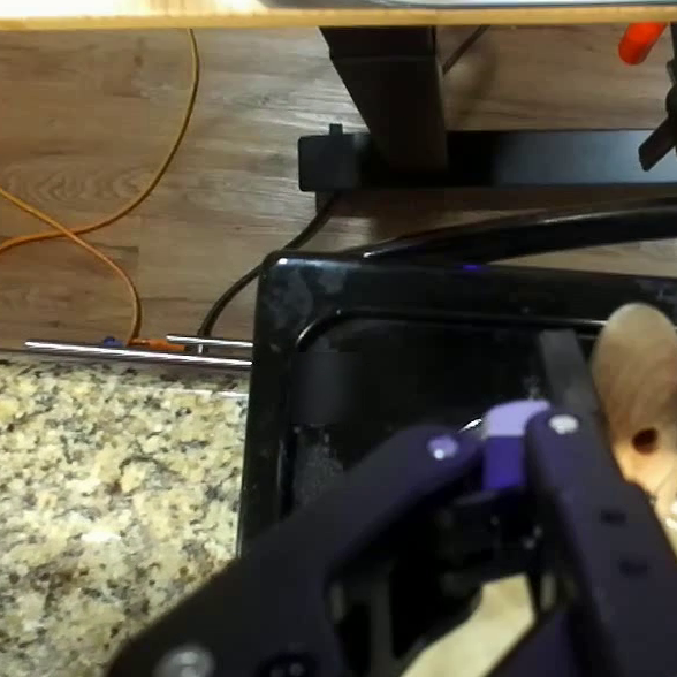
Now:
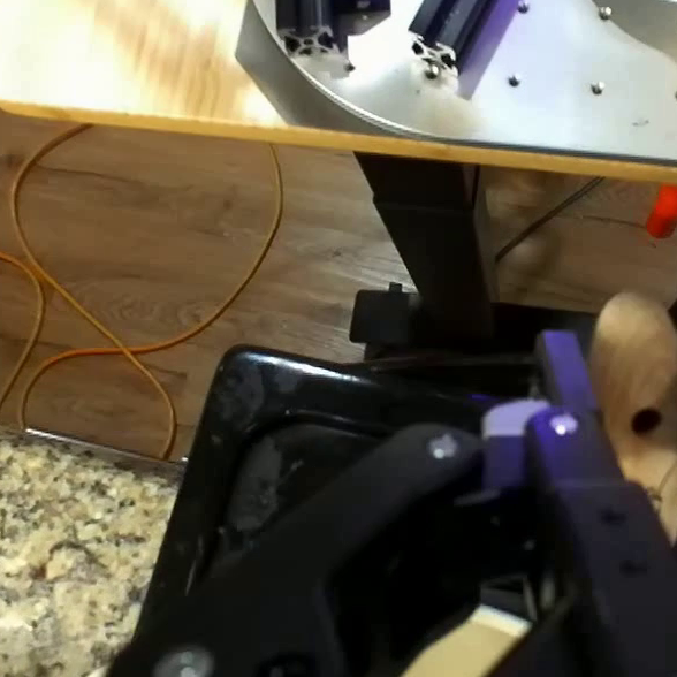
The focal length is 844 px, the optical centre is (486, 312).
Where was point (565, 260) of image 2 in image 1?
[504, 75]
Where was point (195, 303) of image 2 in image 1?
[128, 172]
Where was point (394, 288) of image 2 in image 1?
[335, 129]
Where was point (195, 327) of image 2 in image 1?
[134, 198]
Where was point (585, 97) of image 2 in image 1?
out of view
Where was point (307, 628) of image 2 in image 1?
on the gripper
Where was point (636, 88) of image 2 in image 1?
out of view
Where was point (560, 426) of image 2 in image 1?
on the gripper
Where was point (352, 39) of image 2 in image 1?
out of view
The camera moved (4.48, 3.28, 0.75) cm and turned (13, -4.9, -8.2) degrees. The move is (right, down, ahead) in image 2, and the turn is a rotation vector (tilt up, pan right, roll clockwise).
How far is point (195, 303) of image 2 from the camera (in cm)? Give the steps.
In image 1: (128, 172)
Lens distortion: small
With the camera's turn undone = (128, 172) rotated by (-13, 4.9, 8.2) degrees = (225, 323)
Parallax in x = 225 − 195 = 30 px
Pixels from centre = 225 − 486 = -261 px
Depth = (focal length × move right − pixels from centre × move ahead) ÷ parallax = (844 × 4.48 − (-261) × 0.75) ÷ 30 = (3781.12 − (-195.75)) ÷ 30 = 3976.87 ÷ 30 = 132.6 cm
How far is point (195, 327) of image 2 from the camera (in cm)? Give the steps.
In image 1: (134, 198)
Lens distortion: small
With the camera's turn undone = (134, 198) rotated by (-13, 4.9, 8.2) degrees = (225, 348)
Parallax in x = 225 − 195 = 30 px
Pixels from centre = 225 − 486 = -261 px
Depth = (focal length × move right − pixels from centre × move ahead) ÷ parallax = (844 × 4.48 − (-261) × 0.75) ÷ 30 = (3781.12 − (-195.75)) ÷ 30 = 3976.87 ÷ 30 = 132.6 cm
